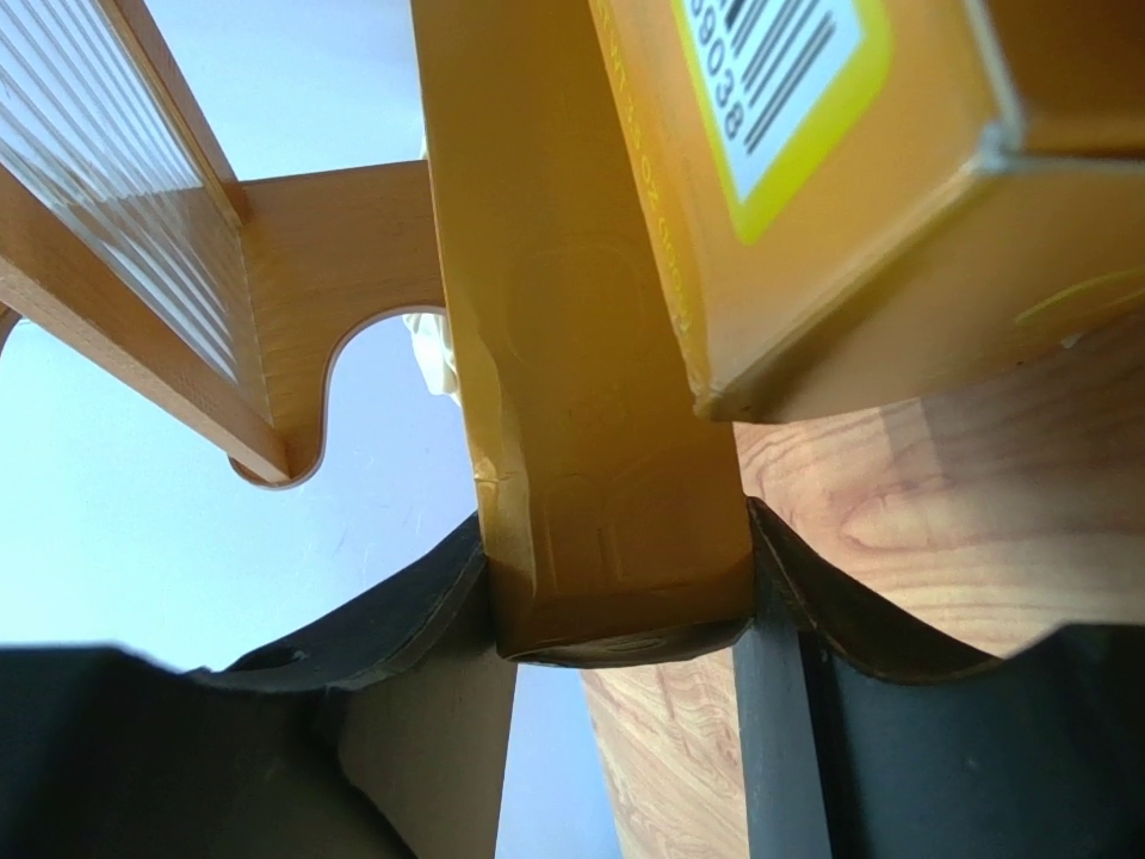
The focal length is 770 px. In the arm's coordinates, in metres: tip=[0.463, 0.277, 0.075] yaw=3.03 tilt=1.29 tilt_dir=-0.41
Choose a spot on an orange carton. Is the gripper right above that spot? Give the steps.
Orange carton: at (944, 174)
Going straight down, the gripper lands at: (882, 461)
Offset right in the image ~ 0.065 m
Offset up in the image ~ 0.083 m
Image right, in the arm's axes = (cos(yaw), sin(yaw)) = (cos(3.03), sin(3.03)) = (-0.994, 0.111)
Image up, in the arm's axes = (-sin(yaw), cos(yaw)) = (-0.111, -0.994)
Move = offset right * image right + offset up * image up = 0.065 * (-0.994, 0.111) + 0.083 * (-0.111, -0.994) = (-0.074, -0.075) m
Target = tip + move = (0.463, 0.277) + (-0.074, -0.075) = (0.389, 0.202) m
Length of the move = sqrt((-0.074)**2 + (-0.075)**2) = 0.105 m
Lined up (within 0.02 m)? 0.105 >= 0.02, so no
